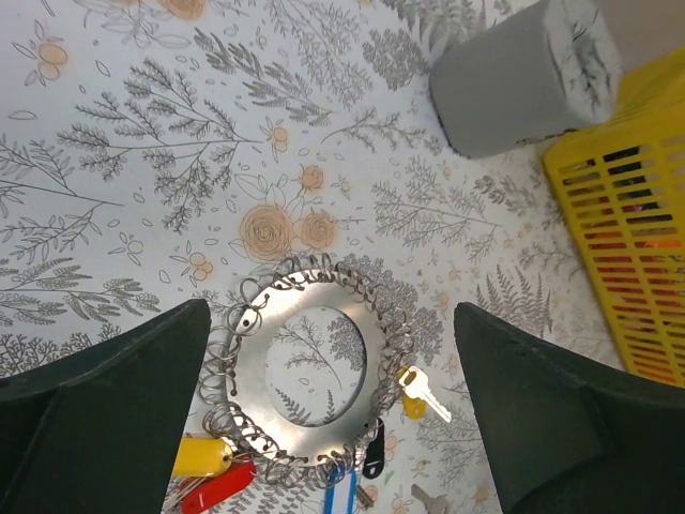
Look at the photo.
Where does the yellow-tagged key near x=200, y=457 sit laterally compared with the fingertips?
Answer: My estimate is 80 millimetres to the left.
Which side of the fingers is the basket near x=617, y=171 on, and how far over?
Answer: Something like 279 millimetres to the right.
Estimate the distance between the camera and the yellow-tagged key near x=200, y=457.
Answer: It's about 253 millimetres away.
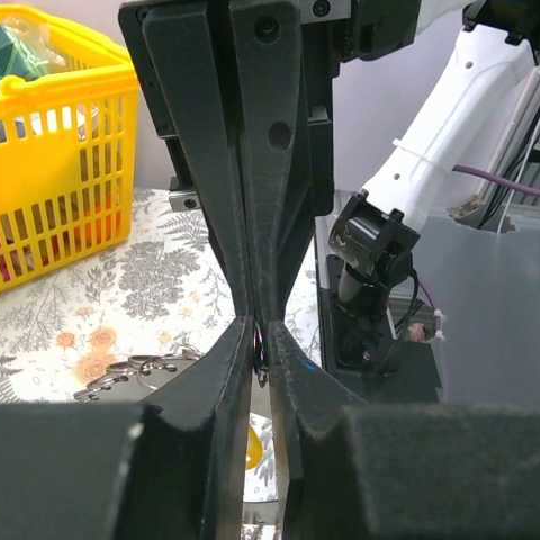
Where does the basket near x=23, y=173 sit laterally compared with the fingertips?
Answer: My estimate is 244 millimetres to the left.
Estimate the distance between the camera and the basket near x=23, y=173.
Answer: It's about 444 millimetres away.
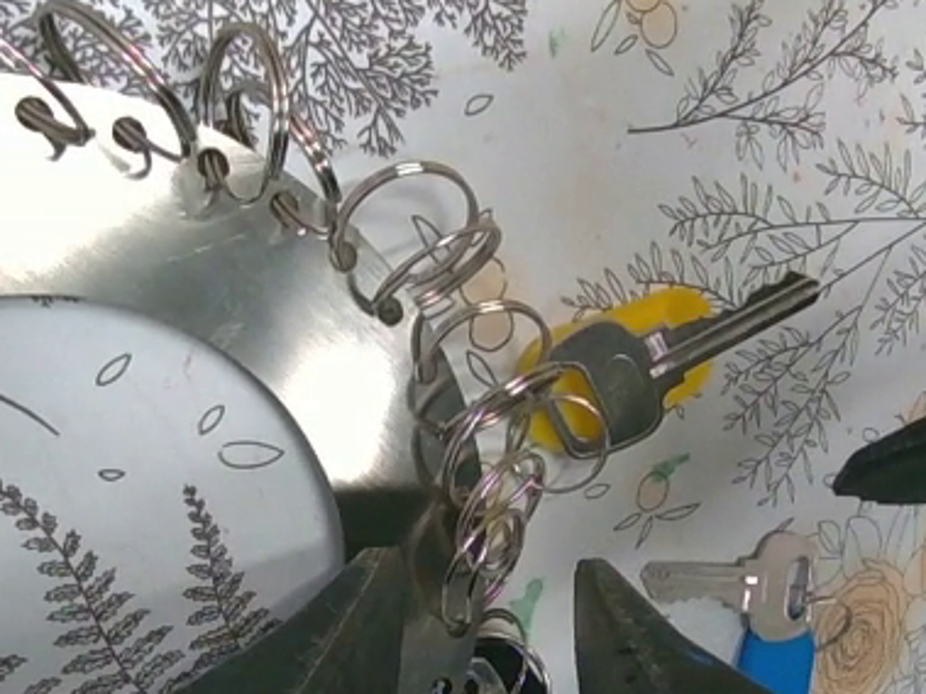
Where does the yellow key near x=673, y=304 sit laterally compared with the fingertips?
Answer: My estimate is 35 millimetres to the right.
Estimate the distance between the camera and the blue tag near x=775, y=663.
Answer: It's about 218 millimetres away.
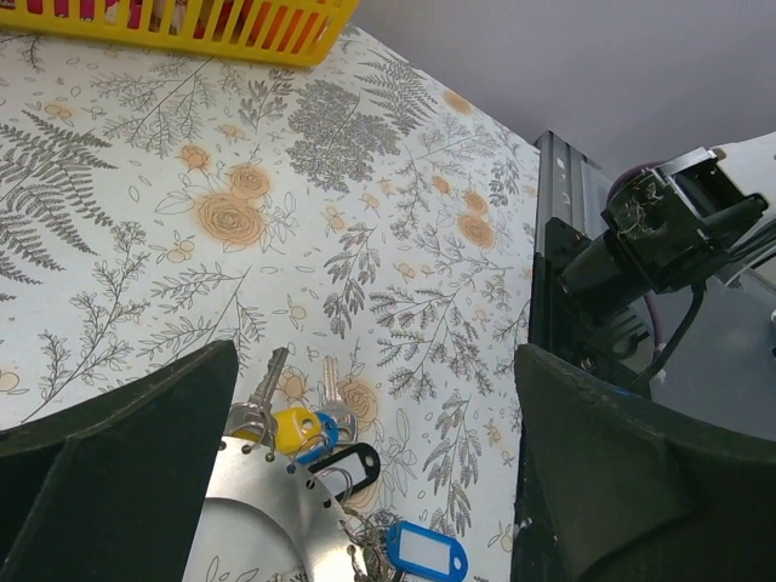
Where does the basket near x=268, y=30 sit laterally compared with the fingertips?
Answer: My estimate is 90 millimetres to the left.
Estimate the distance between the camera and the blue tag near x=421, y=552.
Answer: It's about 238 millimetres away.
